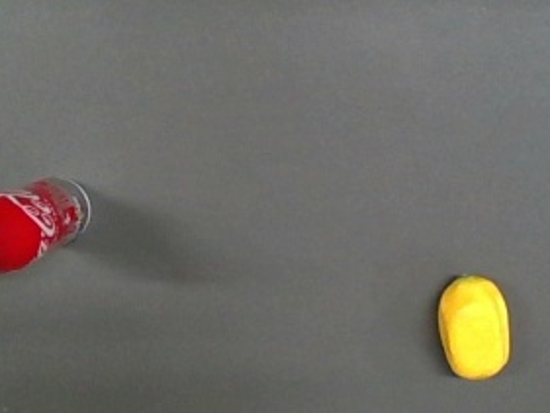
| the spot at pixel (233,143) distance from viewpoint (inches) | 23.1 |
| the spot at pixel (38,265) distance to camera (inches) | 23.9 |
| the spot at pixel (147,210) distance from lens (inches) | 23.5 |
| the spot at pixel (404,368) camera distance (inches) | 23.8 |
